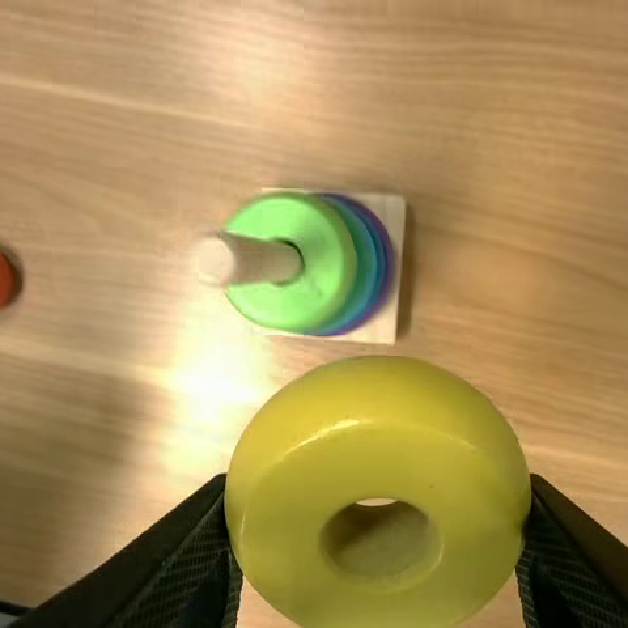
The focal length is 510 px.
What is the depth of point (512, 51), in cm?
28.8
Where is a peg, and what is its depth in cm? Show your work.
Location: (263, 261)
Endpoints: (246, 237), (251, 282)
Span in the image = √((251 − 246)² + (282 − 237)²) = 45 px
True span ≈ 1.2 cm
Depth = focal length × true span / span in the image = 510 × 1.2 / 45 = 13.6 cm
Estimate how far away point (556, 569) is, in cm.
7.5
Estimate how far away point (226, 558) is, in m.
0.085
